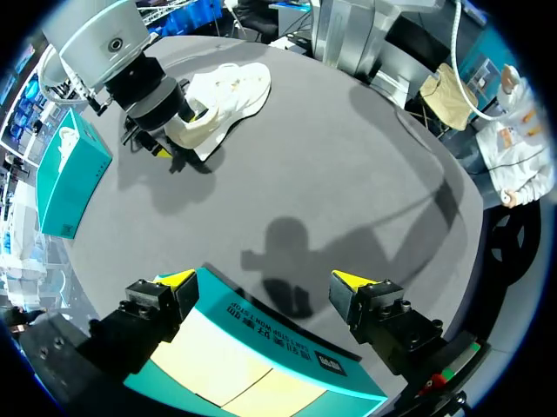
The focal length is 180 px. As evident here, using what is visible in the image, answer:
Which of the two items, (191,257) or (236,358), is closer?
(236,358)

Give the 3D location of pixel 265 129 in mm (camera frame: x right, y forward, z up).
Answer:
(-14, 357, 164)

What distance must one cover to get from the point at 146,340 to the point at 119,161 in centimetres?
51.1

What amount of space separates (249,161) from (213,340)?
0.314 m

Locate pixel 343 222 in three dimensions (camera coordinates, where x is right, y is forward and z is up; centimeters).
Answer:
(12.6, 31.2, -2.6)

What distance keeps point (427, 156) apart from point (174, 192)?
61.2 centimetres

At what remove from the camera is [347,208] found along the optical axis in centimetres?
31.8

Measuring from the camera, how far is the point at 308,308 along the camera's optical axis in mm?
280

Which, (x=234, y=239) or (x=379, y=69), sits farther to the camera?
(x=379, y=69)

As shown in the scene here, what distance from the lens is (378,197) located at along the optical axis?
0.321 metres

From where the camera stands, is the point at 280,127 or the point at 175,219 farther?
the point at 280,127

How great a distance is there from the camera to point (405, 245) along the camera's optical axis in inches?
11.74

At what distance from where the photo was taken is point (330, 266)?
296 mm

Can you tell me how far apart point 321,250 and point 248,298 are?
0.491ft

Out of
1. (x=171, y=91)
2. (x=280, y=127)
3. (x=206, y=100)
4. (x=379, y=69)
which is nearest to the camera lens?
(x=171, y=91)

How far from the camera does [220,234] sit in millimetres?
312

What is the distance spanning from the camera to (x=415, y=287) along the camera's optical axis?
0.907 ft

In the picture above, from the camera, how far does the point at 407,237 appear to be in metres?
0.301

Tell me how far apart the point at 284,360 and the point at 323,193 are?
0.898 ft

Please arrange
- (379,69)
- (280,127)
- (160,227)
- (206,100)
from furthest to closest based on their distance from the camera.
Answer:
(379,69), (280,127), (160,227), (206,100)

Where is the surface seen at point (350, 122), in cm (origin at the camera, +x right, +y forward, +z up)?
(17.7, 36.1, 19.7)

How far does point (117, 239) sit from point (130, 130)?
10.49 inches

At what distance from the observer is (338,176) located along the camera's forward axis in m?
0.332
